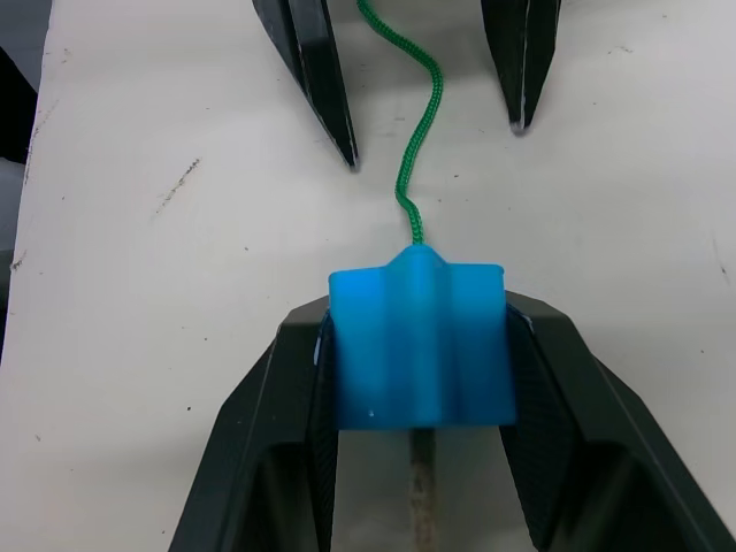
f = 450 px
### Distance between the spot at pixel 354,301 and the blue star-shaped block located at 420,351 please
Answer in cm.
1.6 cm

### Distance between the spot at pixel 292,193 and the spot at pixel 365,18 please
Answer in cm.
6.2 cm

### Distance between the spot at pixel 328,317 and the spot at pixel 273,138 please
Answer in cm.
6.3 cm

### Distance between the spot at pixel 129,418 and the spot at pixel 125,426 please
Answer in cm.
0.2 cm

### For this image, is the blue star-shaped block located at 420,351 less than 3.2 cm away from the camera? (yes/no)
No

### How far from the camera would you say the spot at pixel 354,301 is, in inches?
3.2 in

